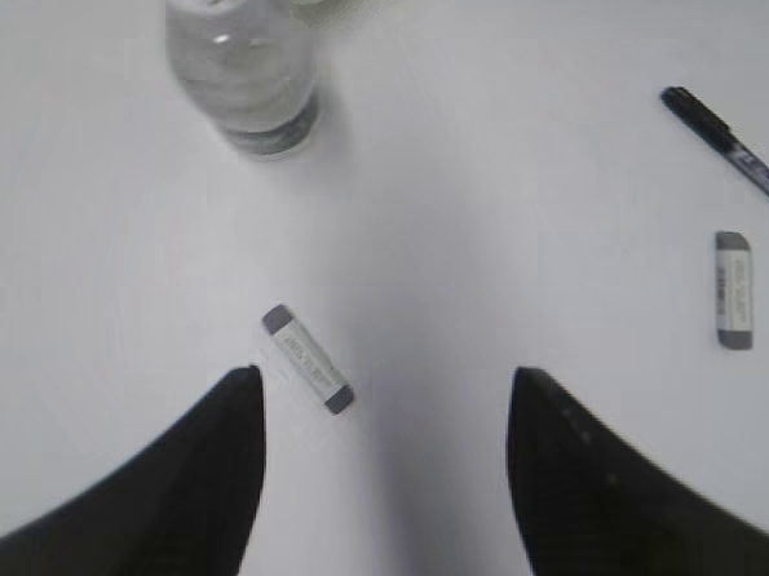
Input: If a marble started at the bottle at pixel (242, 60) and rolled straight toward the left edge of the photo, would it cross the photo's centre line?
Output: no
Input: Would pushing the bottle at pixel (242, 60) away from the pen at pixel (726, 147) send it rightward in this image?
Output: no
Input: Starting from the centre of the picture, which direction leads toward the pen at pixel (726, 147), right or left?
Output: right
